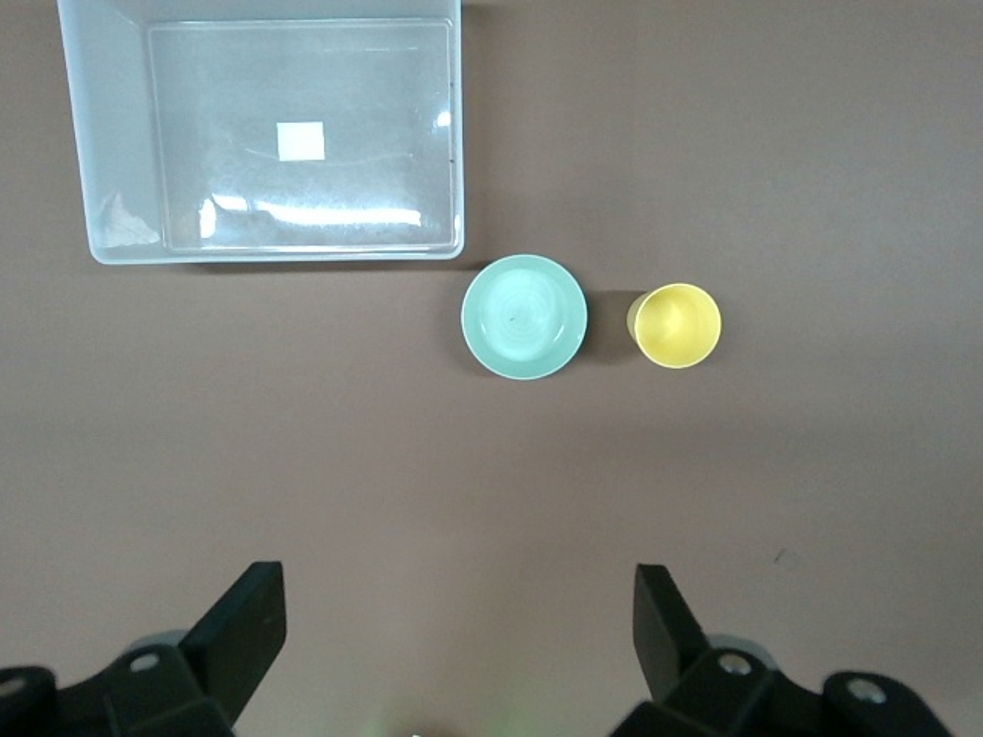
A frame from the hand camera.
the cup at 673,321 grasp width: 88mm
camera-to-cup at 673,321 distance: 583mm
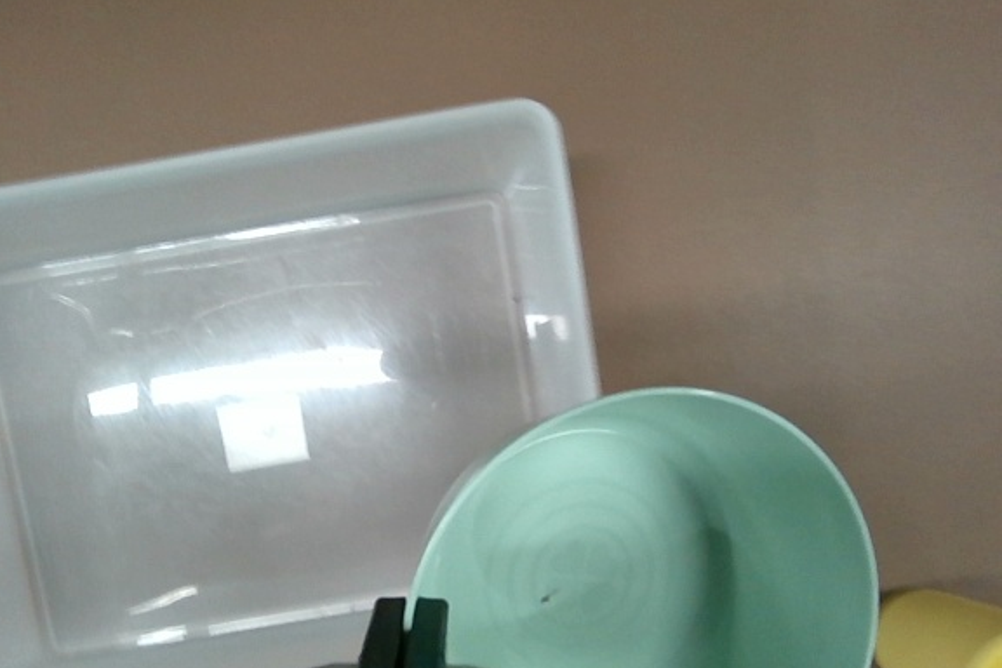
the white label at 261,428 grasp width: 45mm
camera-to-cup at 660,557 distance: 212mm
